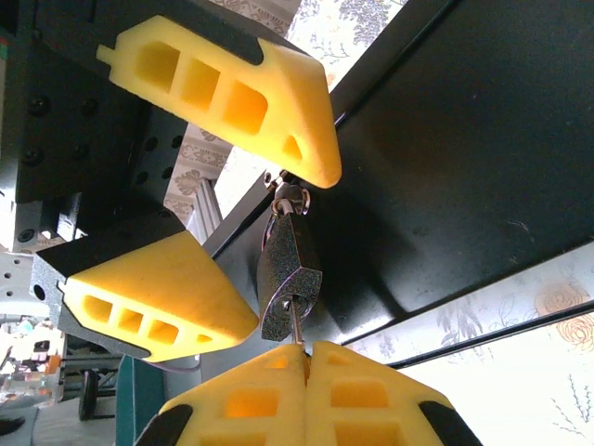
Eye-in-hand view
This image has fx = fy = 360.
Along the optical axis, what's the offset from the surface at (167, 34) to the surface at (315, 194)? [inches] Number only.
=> 3.0
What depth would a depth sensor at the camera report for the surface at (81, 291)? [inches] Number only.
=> 4.7
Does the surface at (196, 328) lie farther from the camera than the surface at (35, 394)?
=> No.
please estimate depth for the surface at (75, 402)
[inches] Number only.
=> 110.1
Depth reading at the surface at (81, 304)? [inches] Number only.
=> 4.8
